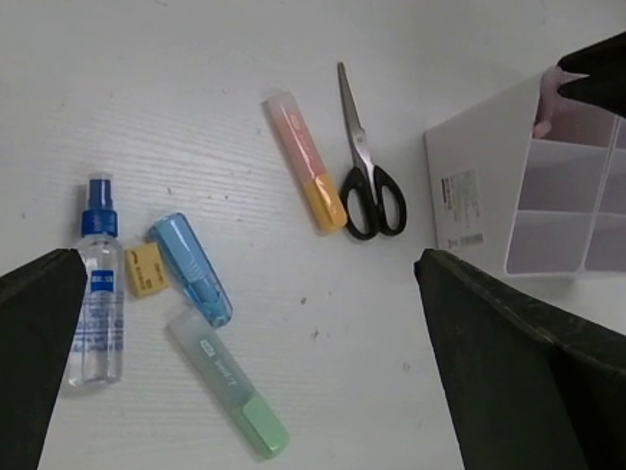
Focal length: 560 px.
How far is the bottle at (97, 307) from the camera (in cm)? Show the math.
Real size: about 12.8 cm
Opposite edges: (93, 382), (106, 174)
Size in pixels = sqrt((106 - 93)^2 + (382 - 174)^2) = 208 px
Depth = focal length * real size / size in pixels = 560 * 12.8 / 208 = 34.5 cm
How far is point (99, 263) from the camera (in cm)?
34.0
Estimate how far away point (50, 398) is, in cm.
12.9
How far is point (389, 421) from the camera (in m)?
0.44
